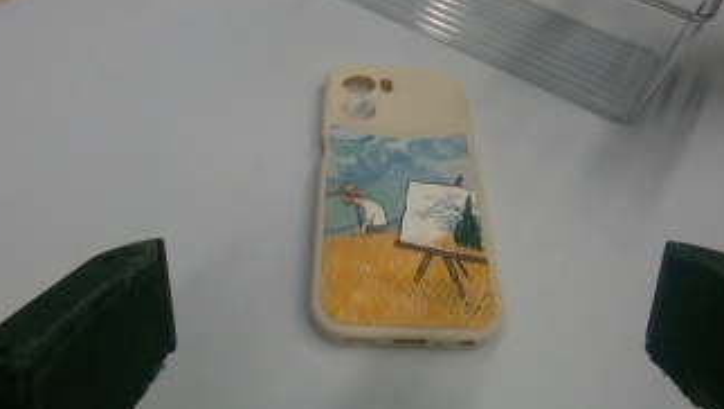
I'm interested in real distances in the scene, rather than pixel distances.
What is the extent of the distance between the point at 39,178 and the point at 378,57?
0.20m

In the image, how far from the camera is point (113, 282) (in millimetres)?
71

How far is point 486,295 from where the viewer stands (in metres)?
0.21

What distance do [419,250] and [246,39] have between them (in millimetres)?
191

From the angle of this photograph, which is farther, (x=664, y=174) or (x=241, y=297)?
(x=664, y=174)

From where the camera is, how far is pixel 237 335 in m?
0.20

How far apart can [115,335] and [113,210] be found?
0.599ft

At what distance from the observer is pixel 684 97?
12.81 inches

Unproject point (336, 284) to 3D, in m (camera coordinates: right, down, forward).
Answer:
(-0.011, 0.034, 0.205)

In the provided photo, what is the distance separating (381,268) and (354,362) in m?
0.04

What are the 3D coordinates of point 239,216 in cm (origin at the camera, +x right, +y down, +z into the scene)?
(-5.9, 0.6, 23.5)

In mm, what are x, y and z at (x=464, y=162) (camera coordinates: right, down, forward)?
(53, -21, 255)

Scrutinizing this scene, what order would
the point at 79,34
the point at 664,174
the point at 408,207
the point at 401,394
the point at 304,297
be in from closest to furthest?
the point at 401,394, the point at 304,297, the point at 408,207, the point at 664,174, the point at 79,34

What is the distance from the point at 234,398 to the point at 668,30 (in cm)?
40.0

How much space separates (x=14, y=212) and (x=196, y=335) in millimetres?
109

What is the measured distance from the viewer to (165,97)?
280 mm

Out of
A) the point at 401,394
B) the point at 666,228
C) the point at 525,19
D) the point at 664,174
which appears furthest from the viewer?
the point at 525,19

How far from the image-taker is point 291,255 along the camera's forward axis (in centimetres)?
22.5

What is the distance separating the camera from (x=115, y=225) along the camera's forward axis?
226 mm

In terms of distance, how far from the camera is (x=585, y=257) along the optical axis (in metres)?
0.24

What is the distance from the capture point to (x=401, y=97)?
282 millimetres

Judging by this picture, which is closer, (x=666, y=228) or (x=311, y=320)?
(x=311, y=320)

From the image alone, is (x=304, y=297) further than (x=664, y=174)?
No
